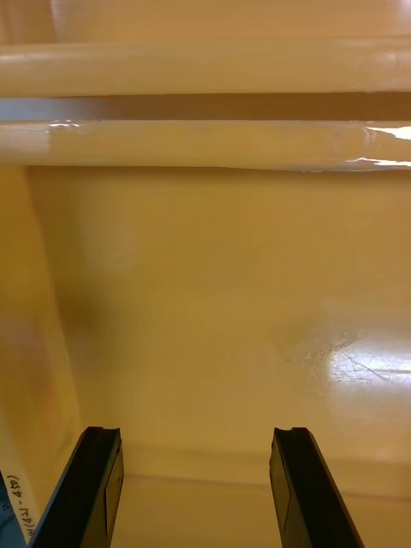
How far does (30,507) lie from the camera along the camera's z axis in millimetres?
213

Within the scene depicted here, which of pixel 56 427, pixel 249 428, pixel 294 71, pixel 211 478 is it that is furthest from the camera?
pixel 211 478

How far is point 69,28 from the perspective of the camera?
0.517 ft

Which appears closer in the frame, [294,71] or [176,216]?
[294,71]

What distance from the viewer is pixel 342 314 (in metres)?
0.210

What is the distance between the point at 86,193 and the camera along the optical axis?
0.192 meters

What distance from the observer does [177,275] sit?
0.208 metres

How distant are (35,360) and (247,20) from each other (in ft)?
0.709

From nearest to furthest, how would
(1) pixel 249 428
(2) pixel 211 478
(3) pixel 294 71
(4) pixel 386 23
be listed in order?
(3) pixel 294 71, (4) pixel 386 23, (1) pixel 249 428, (2) pixel 211 478

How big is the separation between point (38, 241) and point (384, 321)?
0.716 ft

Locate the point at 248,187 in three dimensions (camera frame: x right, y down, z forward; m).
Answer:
(0.027, -0.046, 0.183)

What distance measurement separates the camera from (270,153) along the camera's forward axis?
0.114 metres

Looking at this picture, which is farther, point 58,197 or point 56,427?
point 56,427

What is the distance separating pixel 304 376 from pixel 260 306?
0.064m

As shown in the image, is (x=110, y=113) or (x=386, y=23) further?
(x=386, y=23)

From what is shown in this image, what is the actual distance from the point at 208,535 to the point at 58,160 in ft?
0.948

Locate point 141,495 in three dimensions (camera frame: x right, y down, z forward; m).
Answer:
(-0.048, 0.189, 0.285)

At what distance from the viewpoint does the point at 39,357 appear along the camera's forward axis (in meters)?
0.213

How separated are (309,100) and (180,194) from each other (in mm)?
92

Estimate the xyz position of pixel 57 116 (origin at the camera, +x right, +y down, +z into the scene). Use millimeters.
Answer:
(-48, -54, 115)

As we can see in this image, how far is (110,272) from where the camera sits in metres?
0.212

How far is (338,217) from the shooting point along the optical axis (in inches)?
7.29

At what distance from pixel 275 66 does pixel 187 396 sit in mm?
215
